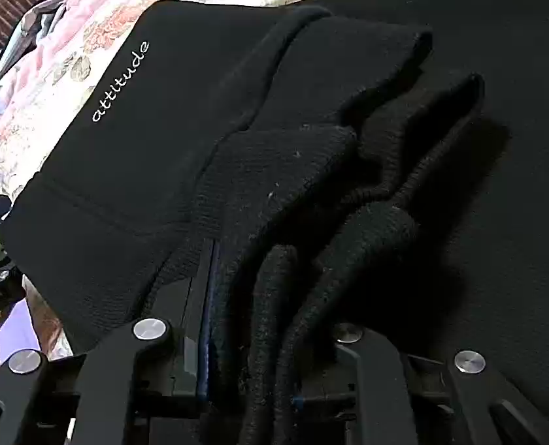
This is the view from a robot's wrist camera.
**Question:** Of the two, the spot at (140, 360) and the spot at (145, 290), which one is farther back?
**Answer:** The spot at (145, 290).

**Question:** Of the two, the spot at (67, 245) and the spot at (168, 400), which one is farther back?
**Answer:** The spot at (67, 245).

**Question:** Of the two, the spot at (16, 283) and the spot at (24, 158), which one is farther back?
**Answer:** The spot at (24, 158).

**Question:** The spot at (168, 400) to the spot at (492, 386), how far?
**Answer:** 0.063 m.

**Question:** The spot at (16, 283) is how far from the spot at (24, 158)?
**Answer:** 0.251 m.

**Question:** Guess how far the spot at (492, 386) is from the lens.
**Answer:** 0.068 m.

